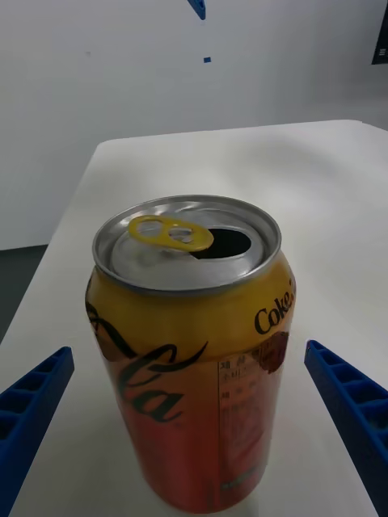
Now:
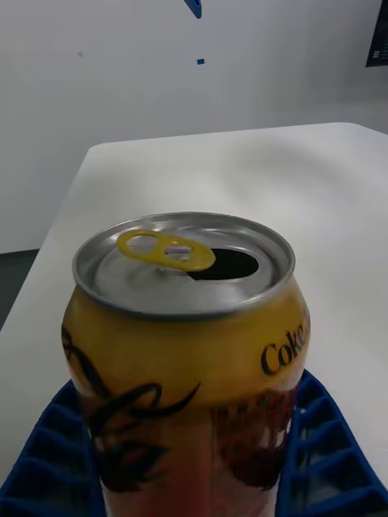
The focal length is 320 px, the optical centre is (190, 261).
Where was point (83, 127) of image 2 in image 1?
[90, 125]
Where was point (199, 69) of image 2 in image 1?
[205, 67]
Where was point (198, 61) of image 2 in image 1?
[204, 59]
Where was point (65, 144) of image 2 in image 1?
[73, 141]
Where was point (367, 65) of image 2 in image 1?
[372, 63]
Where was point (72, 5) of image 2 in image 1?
[81, 5]
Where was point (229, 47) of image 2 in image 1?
[234, 46]
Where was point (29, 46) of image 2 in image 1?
[39, 45]
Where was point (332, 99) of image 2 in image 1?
[337, 98]
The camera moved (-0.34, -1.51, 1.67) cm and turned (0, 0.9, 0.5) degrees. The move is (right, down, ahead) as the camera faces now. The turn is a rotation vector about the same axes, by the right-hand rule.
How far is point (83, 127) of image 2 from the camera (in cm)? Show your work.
In image 1: (90, 125)
Lens distortion: small
Without the rotation = (90, 125) rotated by (0, -0.9, -0.5) degrees = (83, 125)
Parallax in y = 125 - 127 = -2 px, too small to triangulate
Depth by eye ≈ 131.3 cm
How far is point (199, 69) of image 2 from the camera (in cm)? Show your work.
In image 1: (205, 67)
Lens distortion: small
Without the rotation = (205, 67) rotated by (0, -0.9, -0.5) degrees = (198, 67)
Parallax in y = 67 - 69 = -2 px, too small to triangulate
Depth by eye ≈ 123.0 cm
